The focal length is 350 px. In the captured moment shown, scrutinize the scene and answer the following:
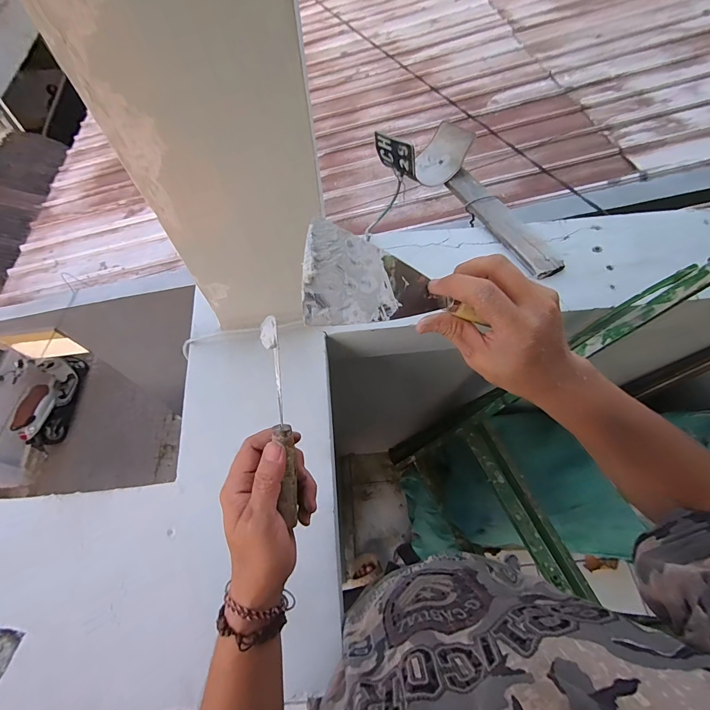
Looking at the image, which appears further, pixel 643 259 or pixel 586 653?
pixel 643 259

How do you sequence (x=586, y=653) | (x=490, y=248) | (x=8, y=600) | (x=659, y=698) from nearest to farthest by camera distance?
1. (x=659, y=698)
2. (x=586, y=653)
3. (x=8, y=600)
4. (x=490, y=248)

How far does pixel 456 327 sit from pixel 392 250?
0.423 meters

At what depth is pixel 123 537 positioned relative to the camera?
1.456ft

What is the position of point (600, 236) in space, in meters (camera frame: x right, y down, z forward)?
(0.469, -0.226, 0.674)

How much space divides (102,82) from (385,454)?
4.088 feet

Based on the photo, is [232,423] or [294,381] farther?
[294,381]

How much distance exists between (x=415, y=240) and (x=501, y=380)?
46.7 cm

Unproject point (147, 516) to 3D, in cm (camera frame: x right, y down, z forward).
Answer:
(-26.7, 20.8, 45.3)

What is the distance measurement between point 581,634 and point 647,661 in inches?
1.30

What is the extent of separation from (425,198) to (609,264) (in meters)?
1.809

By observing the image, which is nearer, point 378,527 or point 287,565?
point 287,565

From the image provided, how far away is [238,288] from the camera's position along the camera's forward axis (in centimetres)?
52.3

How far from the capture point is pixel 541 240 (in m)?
0.663

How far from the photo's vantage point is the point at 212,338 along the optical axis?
57.6cm

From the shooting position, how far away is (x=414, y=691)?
0.704 feet

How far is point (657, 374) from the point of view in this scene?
1.040 metres

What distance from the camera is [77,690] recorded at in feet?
1.244

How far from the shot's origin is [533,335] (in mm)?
235

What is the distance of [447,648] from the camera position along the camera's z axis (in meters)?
0.255

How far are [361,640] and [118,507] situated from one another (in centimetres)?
34.7

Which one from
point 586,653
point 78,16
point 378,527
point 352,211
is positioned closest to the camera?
point 586,653

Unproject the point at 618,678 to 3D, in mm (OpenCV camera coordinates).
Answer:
(143, 176, 191)
